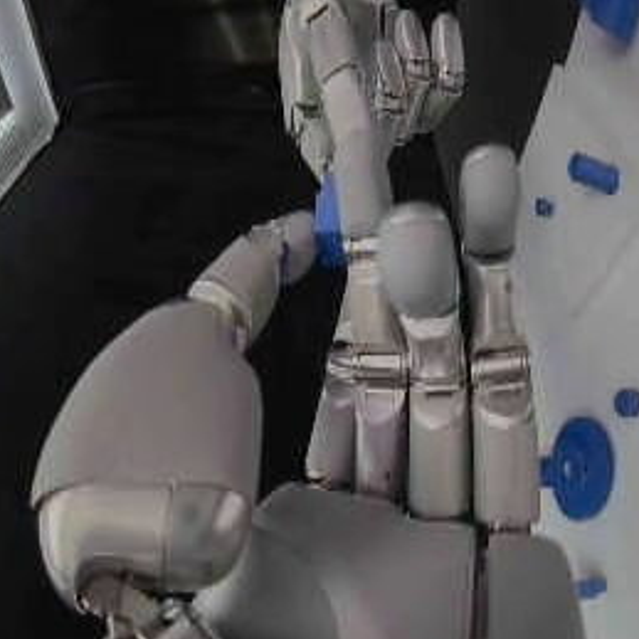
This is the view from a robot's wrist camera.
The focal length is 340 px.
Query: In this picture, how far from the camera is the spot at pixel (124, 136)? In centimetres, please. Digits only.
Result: 111.9
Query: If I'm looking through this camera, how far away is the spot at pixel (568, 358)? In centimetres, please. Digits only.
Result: 21.9
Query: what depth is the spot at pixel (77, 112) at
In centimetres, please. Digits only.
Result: 114.1
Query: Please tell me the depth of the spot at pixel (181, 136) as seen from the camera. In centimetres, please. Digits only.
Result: 112.8
